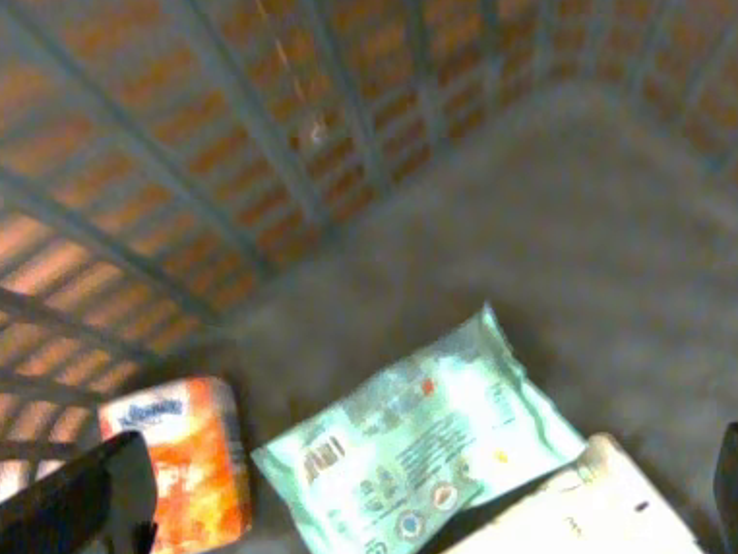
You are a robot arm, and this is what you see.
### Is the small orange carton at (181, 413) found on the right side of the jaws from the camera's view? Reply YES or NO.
NO

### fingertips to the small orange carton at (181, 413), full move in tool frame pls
11.6 cm left, 12.2 cm down and 14.8 cm forward

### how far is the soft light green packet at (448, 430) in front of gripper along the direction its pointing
13.1 cm

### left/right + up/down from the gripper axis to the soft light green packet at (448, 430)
0.4 cm right and 11.6 cm down

